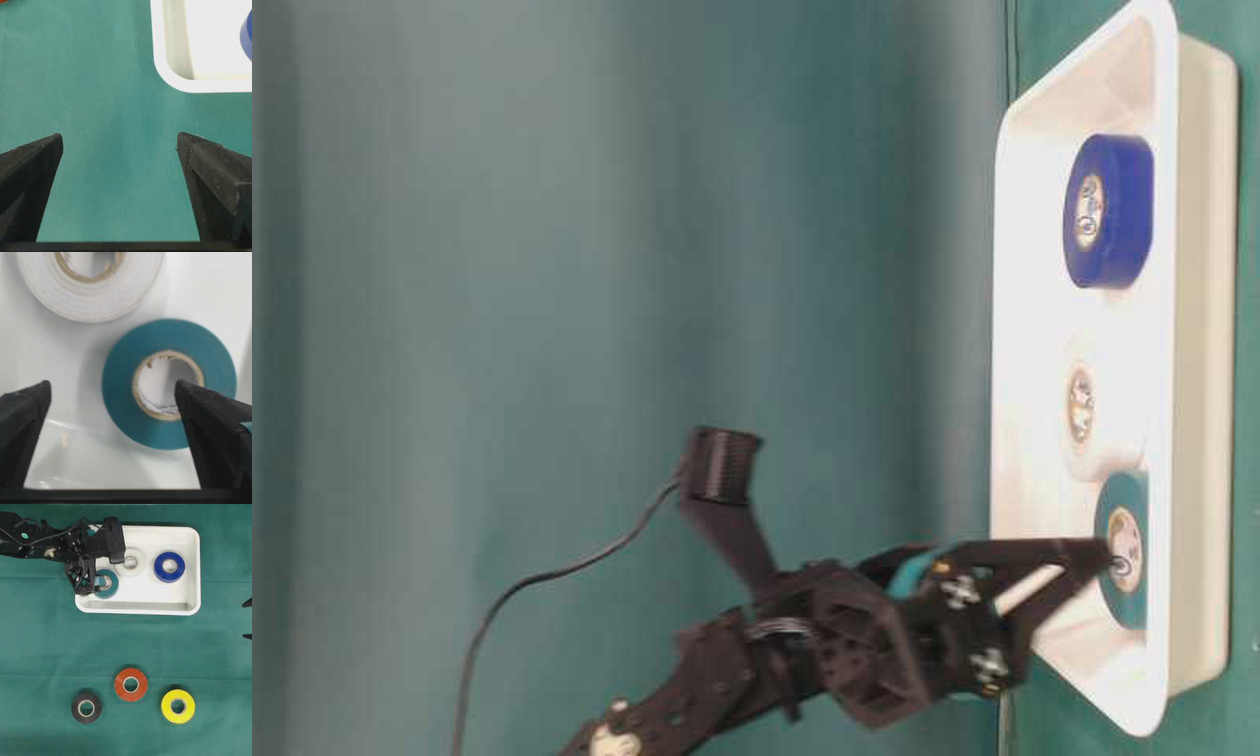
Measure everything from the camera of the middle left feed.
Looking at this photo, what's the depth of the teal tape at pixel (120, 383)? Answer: 0.177 m.
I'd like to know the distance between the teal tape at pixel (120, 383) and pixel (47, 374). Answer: 0.050 m.
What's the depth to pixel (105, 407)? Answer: 0.200 m.
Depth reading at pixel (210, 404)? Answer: 0.124 m.
